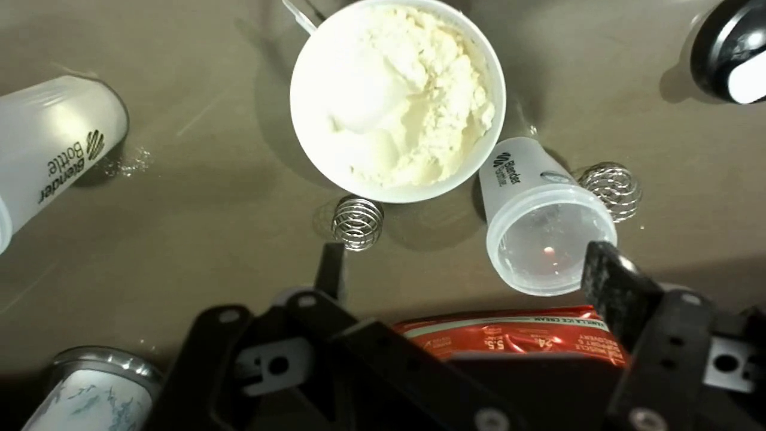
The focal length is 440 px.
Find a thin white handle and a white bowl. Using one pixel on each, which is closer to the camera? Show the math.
Thin white handle: at (301, 18), depth ~ 36.7 cm
White bowl: at (342, 24), depth ~ 30.9 cm
Compare the depths: 30.9 < 36.7
Closer: white bowl
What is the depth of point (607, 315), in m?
0.144
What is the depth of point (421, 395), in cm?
7.6
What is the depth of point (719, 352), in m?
0.113
